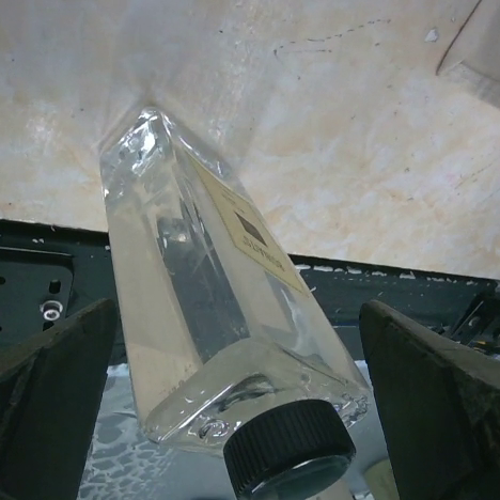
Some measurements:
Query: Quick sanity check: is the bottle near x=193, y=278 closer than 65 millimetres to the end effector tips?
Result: Yes
